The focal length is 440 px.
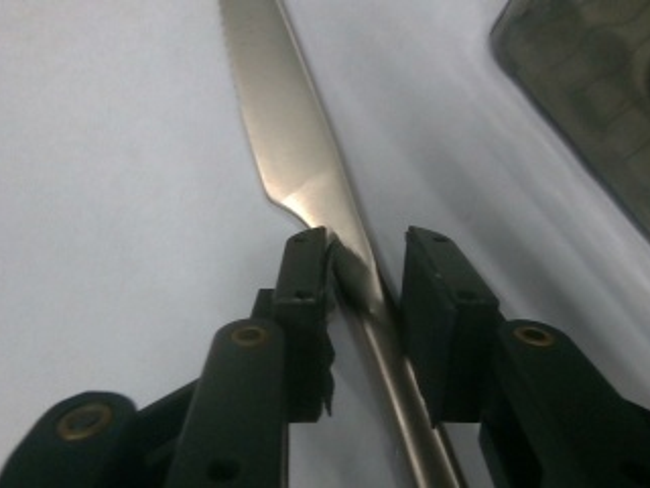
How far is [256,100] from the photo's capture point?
0.116 meters

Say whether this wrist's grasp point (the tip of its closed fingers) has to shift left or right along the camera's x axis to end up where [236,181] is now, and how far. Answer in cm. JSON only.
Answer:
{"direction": "left", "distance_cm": 3.1}

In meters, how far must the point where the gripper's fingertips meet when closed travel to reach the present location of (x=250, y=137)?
0.045

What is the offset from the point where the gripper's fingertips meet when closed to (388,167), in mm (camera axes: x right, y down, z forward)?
(9, -28, 4)

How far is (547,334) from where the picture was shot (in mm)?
70

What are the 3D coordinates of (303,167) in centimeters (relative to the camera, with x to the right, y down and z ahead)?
(-0.5, -1.7, 9.8)

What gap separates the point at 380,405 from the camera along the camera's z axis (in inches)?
3.82

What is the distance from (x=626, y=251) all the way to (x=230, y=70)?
0.114 m

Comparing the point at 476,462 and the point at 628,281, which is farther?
the point at 628,281

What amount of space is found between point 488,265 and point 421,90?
0.050 meters

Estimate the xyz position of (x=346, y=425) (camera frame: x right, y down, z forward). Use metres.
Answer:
(0.005, 0.044, 0.106)

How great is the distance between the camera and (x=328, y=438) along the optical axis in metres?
0.107

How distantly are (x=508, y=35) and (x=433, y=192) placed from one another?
0.139 feet

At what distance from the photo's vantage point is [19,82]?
12.0 centimetres

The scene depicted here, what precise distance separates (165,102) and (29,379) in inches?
3.12

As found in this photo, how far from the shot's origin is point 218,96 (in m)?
0.119

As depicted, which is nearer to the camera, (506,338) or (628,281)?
(506,338)

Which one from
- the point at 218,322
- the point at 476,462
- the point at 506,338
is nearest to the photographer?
the point at 506,338

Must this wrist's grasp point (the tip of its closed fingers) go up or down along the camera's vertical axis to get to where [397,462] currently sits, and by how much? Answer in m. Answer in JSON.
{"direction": "down", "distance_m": 0.038}

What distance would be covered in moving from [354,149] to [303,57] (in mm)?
29

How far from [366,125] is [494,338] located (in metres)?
0.068

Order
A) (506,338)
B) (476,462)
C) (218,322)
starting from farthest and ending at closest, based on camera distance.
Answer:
(218,322)
(476,462)
(506,338)

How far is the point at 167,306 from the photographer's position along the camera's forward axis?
111 mm

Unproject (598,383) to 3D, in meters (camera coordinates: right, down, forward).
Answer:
(0.037, 0.019, 0.060)

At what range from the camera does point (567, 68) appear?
99 mm

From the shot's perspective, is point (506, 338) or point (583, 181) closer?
point (506, 338)

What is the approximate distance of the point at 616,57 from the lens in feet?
0.284
